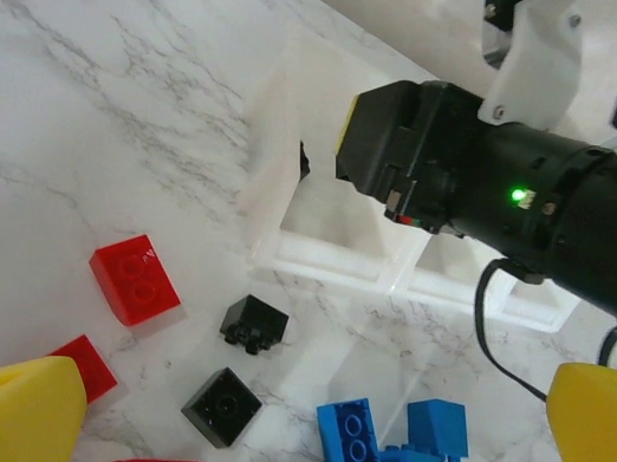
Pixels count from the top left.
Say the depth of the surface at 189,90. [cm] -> 37.2
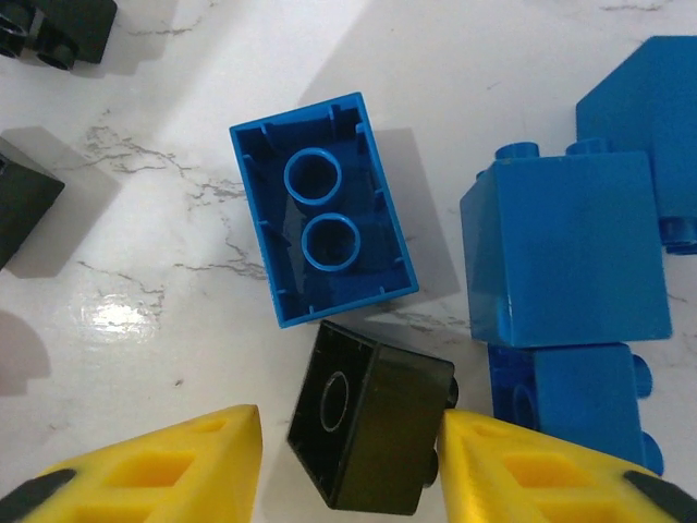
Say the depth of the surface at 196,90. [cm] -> 12.4
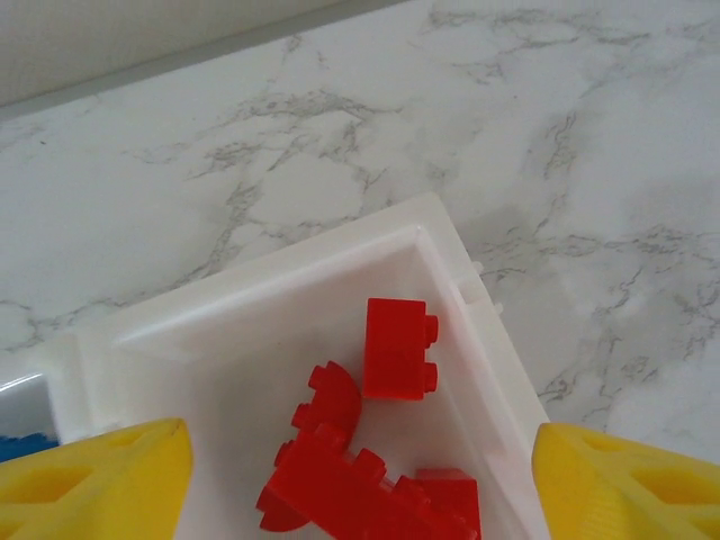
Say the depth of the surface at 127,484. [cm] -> 7.0
